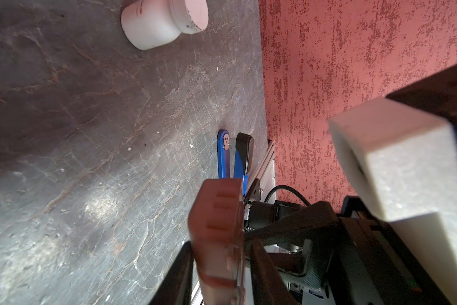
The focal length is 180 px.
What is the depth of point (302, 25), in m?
0.507
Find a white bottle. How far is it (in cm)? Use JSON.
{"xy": [162, 15], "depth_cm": 14.3}
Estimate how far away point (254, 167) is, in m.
0.508
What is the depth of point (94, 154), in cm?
14.9
